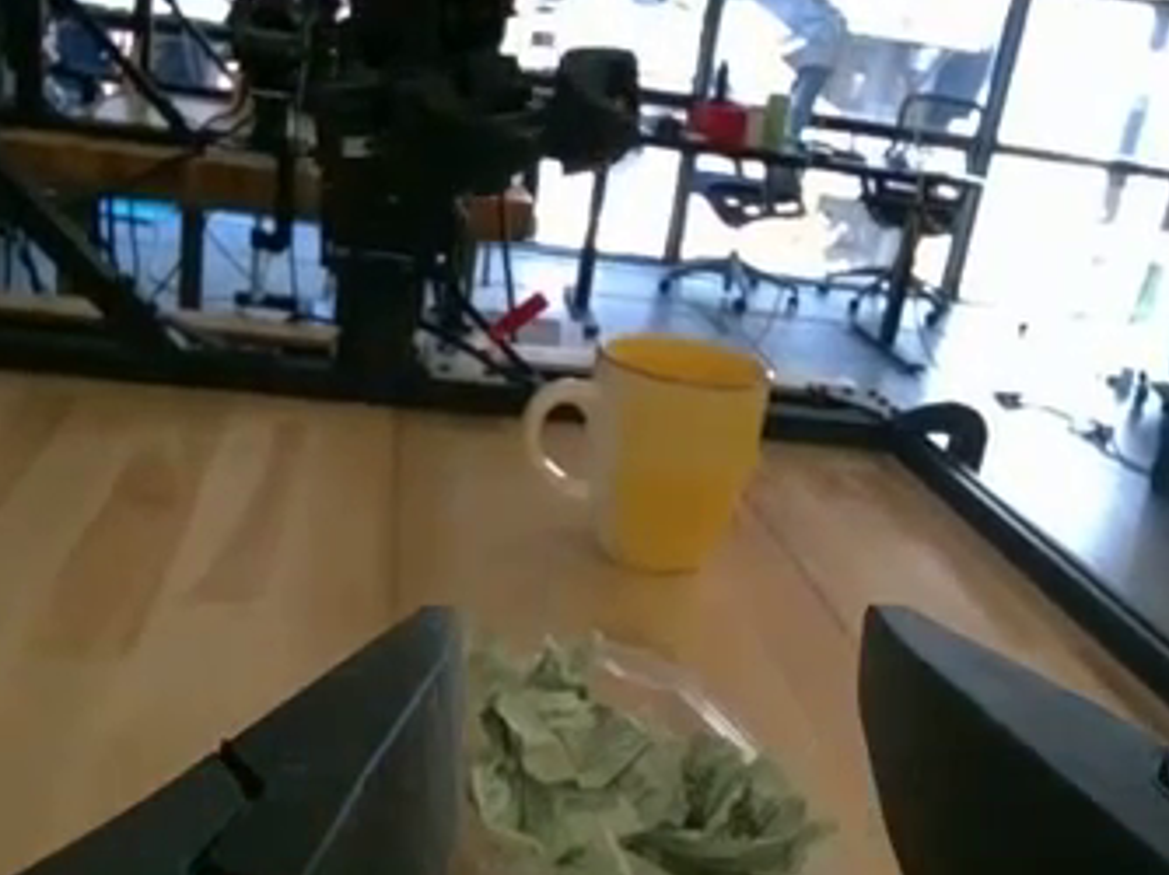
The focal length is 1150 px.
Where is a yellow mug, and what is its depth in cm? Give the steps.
Position in the image: (670, 404)
Edge pixels: (619, 561), (659, 337)
Apparent size = √((659 - 619)² + (561 - 337)²) = 228 px
Physical size ≈ 11.4 cm
Depth = focal length · physical size / apparent size = 1150 · 11.4 / 228 = 57.5 cm
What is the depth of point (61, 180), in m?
1.616
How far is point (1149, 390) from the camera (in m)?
3.985
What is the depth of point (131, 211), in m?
1.653
